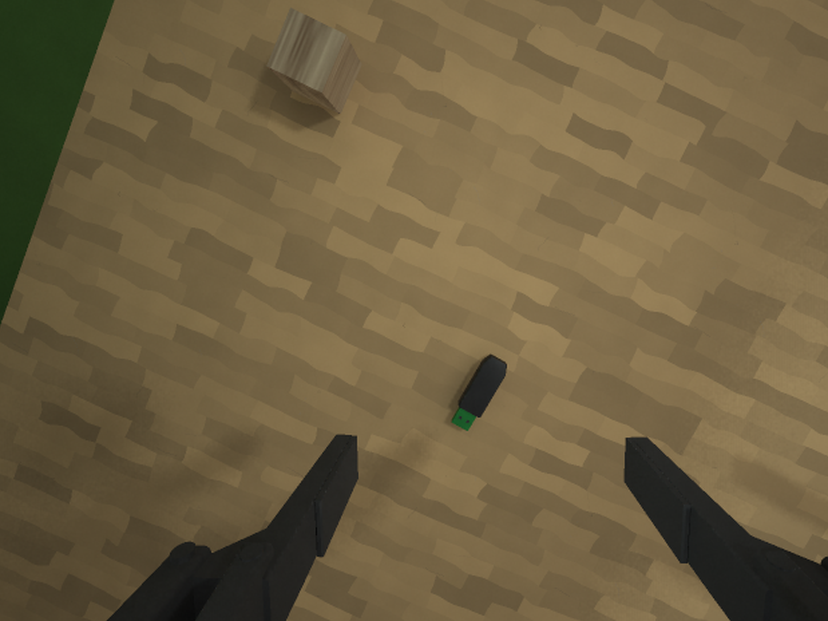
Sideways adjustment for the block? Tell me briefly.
Should be 87 mm left.
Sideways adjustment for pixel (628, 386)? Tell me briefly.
Should be 96 mm right.
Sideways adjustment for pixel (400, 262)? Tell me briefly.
Should be 48 mm left.
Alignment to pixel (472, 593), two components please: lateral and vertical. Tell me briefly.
About 2 mm left and 159 mm down.
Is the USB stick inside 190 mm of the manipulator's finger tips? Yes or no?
Yes.
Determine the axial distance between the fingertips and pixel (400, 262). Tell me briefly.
107 mm more.
